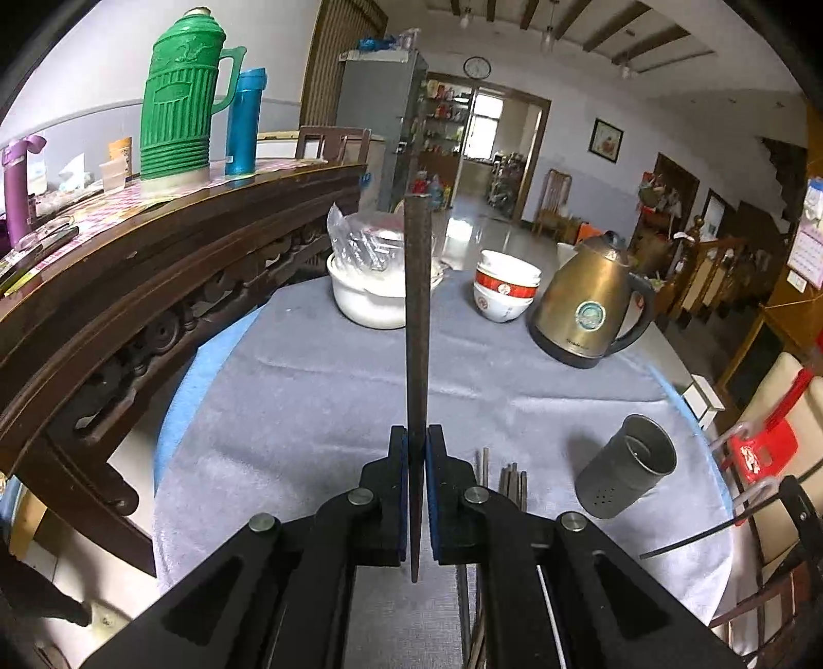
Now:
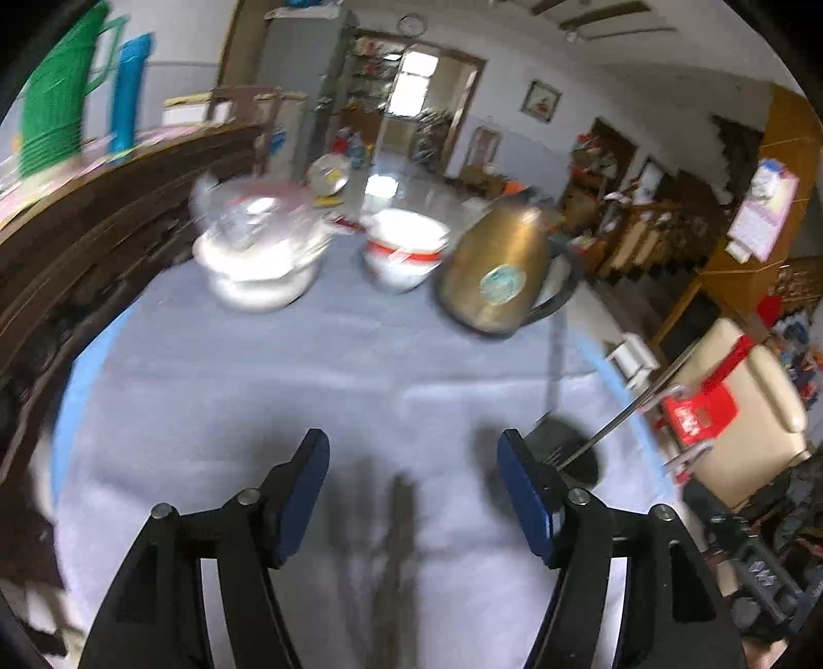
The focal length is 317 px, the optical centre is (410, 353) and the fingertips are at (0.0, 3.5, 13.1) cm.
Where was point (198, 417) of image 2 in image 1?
[324, 407]
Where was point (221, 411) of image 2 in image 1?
[348, 405]
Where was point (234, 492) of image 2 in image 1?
[343, 488]
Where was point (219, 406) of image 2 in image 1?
[346, 400]
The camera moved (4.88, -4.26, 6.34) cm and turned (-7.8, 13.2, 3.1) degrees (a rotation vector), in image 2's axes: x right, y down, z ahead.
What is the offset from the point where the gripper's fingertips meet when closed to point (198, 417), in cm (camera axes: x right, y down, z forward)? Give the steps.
Same point in image 1: (324, 407)
Lens distortion: too large to triangulate
Depth ≈ 26.8 cm
Right of the camera ≈ -21.9 cm
Down from the camera ≈ 6.6 cm
From the fingertips = (right, down, depth) - fingertips = (-21.9, 6.6, 26.8) - (0.0, 3.5, 13.1) = (-21.9, 3.1, 13.7) cm
If I closed now, would that point be between the fingertips? no
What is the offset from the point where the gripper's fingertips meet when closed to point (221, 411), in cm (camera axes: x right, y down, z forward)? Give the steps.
Same point in image 1: (348, 405)
Lens distortion: too large to triangulate
Depth ≈ 28.3 cm
Right of the camera ≈ -19.6 cm
Down from the camera ≈ 6.1 cm
From the fingertips = (right, down, depth) - fingertips = (-19.6, 6.1, 28.3) - (0.0, 3.5, 13.1) = (-19.6, 2.6, 15.2) cm
If I closed now, would that point be between the fingertips? no
